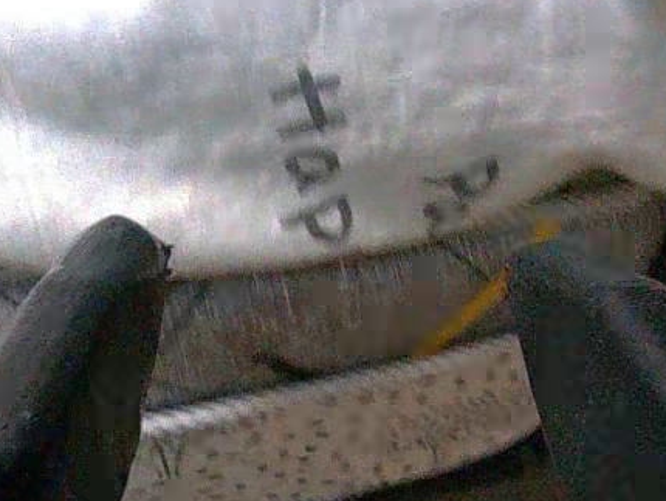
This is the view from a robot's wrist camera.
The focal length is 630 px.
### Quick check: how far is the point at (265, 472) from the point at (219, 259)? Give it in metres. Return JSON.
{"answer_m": 0.168}

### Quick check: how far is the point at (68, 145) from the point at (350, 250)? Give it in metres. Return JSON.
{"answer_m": 0.093}

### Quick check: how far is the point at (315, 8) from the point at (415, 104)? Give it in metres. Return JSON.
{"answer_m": 0.038}

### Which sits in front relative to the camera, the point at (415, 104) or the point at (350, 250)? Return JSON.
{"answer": "point at (415, 104)"}

